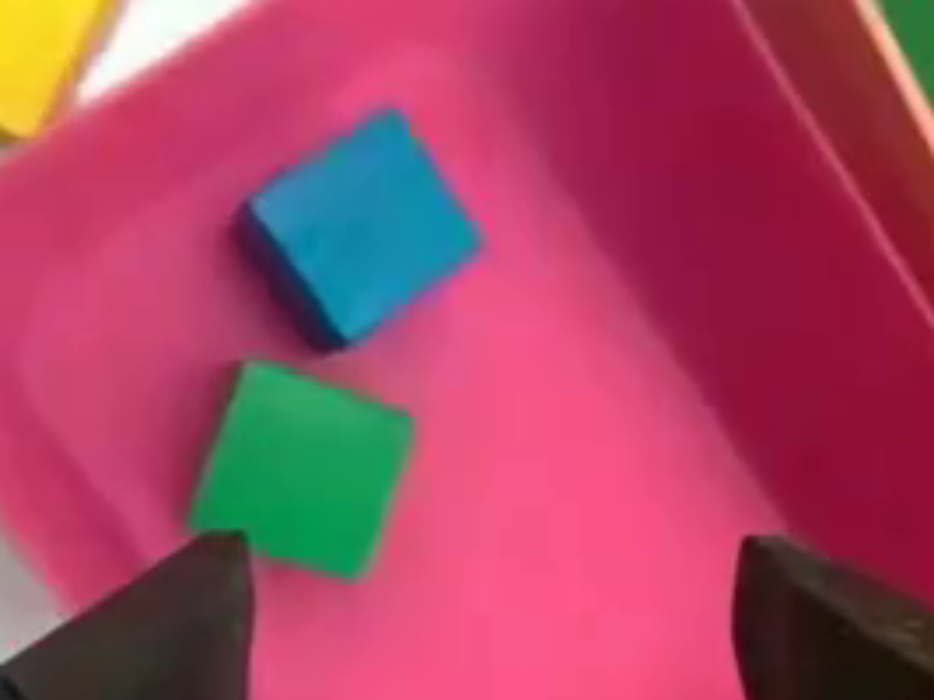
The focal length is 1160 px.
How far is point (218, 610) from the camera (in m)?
0.091
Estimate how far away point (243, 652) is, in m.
0.099
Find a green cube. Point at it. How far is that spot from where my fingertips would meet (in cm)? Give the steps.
Where the fingertips would meet: at (493, 603), depth ≈ 10.9 cm
Green cube: at (316, 442), depth ≈ 19.2 cm
Forward = object depth - fingertip depth = 19.2 - 10.9 = 8.3 cm
Right of the fingertips ≈ -2.1 cm
Down from the fingertips ≈ -1.3 cm
Distance = sqrt(forward^2 + right^2 + down^2) = sqrt(8.3^2 + (-2.1)^2 + (-1.3)^2) = 8.7 cm
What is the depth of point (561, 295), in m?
0.233
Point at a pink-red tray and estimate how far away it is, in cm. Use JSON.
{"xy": [680, 383], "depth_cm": 23.9}
